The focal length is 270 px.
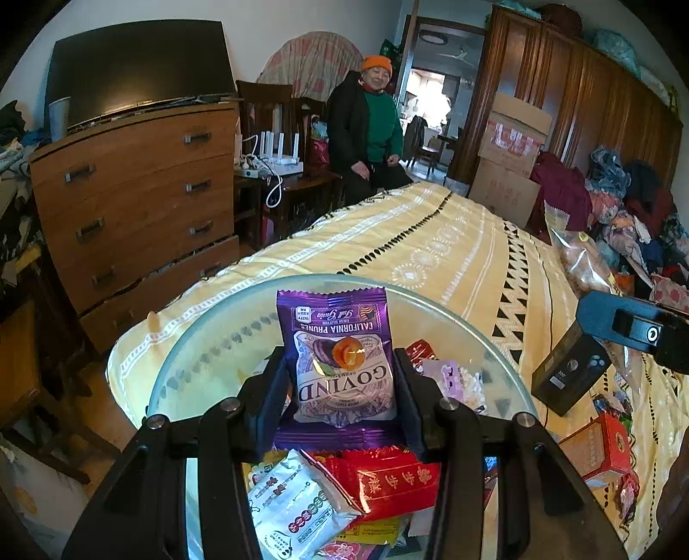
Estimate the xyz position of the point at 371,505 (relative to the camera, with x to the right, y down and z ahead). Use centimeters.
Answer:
(2.1, 15.9, 14.4)

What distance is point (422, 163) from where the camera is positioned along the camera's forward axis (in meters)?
4.202

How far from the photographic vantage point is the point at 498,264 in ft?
2.337

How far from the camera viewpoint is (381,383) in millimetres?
97

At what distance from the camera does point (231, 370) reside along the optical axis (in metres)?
0.296

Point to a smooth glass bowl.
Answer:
(459, 340)

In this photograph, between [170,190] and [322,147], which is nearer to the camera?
[170,190]

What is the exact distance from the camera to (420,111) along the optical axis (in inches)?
150.06

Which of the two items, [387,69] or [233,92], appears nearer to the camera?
[233,92]

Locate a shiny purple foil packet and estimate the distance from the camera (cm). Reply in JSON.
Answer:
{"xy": [339, 357], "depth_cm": 10.4}

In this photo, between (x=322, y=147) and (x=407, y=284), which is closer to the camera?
(x=407, y=284)

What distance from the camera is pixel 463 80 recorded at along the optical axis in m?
3.139

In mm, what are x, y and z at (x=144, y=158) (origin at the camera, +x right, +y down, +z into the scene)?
(-627, -406, 583)

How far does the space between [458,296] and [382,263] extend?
0.181 metres

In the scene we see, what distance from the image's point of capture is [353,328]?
0.114 meters

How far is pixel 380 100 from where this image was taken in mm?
1289

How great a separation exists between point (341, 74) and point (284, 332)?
2.229 m

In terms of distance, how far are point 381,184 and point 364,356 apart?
1.547 metres

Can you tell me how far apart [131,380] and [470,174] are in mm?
1981
